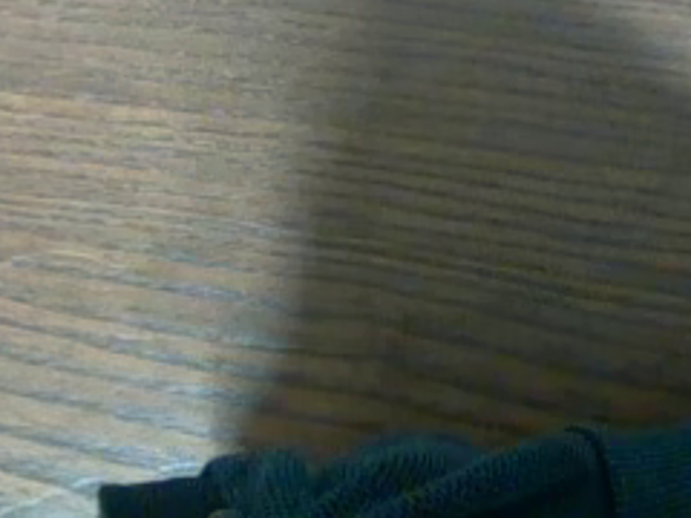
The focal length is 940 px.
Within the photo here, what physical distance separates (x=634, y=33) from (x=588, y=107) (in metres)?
0.03

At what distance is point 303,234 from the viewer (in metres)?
0.29

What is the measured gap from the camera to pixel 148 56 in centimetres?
29.6

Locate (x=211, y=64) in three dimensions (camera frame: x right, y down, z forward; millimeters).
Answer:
(-43, -62, 296)

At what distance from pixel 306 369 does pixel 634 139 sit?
0.12 meters

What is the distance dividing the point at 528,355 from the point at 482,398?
19 mm

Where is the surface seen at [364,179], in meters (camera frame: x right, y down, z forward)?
(0.005, -0.025, 0.292)

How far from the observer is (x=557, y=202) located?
0.29 meters

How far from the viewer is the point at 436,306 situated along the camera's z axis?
28.8cm

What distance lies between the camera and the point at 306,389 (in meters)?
0.28

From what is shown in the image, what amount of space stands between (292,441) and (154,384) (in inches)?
1.80

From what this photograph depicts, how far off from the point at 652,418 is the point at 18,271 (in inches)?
7.82

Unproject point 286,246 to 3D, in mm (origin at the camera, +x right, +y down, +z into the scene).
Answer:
(-19, -4, 290)

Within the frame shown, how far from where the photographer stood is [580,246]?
0.29 metres

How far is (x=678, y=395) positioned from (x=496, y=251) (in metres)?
0.07

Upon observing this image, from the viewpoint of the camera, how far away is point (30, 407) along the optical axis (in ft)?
0.94

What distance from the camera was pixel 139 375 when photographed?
28.6cm

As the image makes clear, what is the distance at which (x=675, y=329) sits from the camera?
11.28 inches
